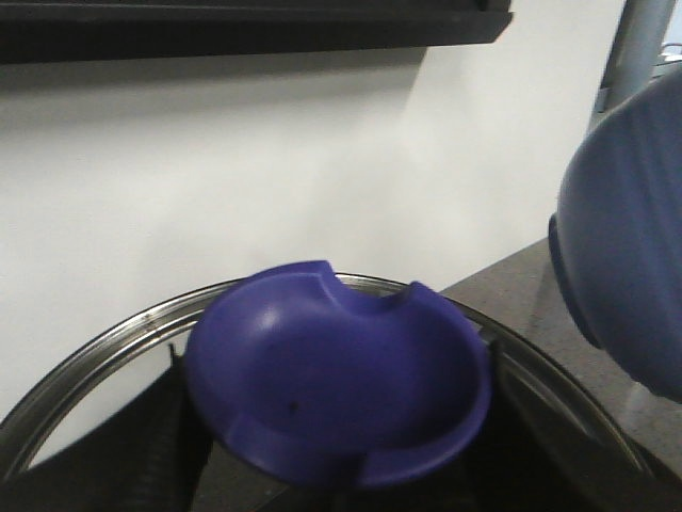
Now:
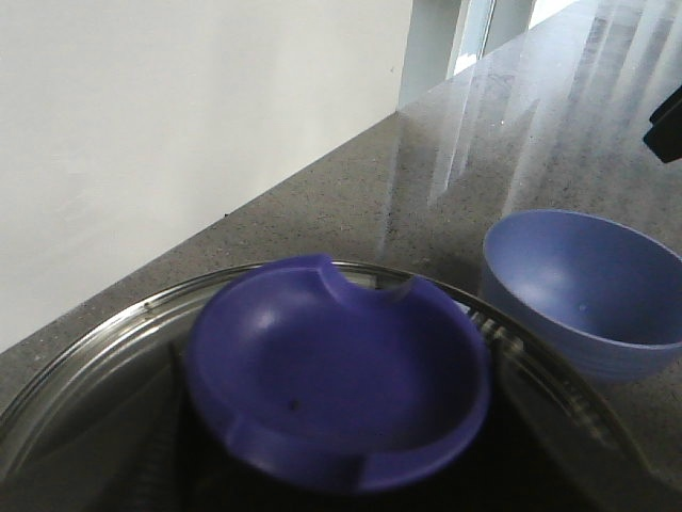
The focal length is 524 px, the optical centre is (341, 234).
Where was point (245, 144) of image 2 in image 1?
[431, 254]
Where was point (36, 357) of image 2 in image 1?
hidden
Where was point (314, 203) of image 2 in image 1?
[481, 308]
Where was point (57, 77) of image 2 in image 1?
[330, 207]
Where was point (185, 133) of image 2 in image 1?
[394, 245]
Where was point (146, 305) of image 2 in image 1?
moved
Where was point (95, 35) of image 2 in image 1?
[356, 181]
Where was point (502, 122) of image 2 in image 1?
hidden
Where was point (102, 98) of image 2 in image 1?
[351, 220]
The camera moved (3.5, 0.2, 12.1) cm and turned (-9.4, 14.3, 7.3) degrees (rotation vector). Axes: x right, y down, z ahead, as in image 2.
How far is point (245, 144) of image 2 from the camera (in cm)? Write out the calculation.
In image 1: (431, 254)
Lens distortion: small
Corrected for the turn = (431, 254) rotated by (9.4, -14.3, -7.3) degrees = (296, 164)
Disparity in x = 296 - 245 = 51 px
Pixels from centre = 296 - 341 = -45 px
Depth = (focal length · move right - pixels from centre · move ahead) / disparity = (524 · 3.5 - (-45) · 12.1) / 51 = (1834 - (-544.5)) / 51 = 2378.5 / 51 = 46.6 cm
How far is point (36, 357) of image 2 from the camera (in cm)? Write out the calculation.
In image 1: hidden, so can't triangulate
Depth ≈ 33.6 cm
